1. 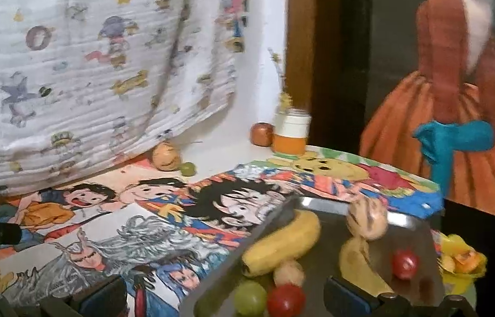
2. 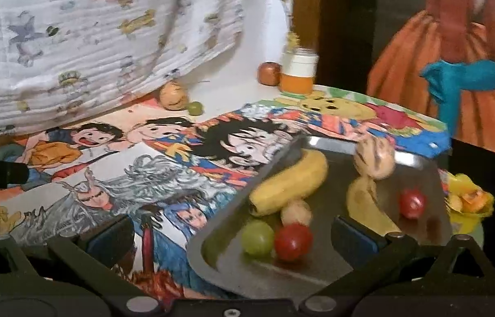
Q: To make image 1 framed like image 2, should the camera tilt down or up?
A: down
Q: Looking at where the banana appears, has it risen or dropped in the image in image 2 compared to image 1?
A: risen
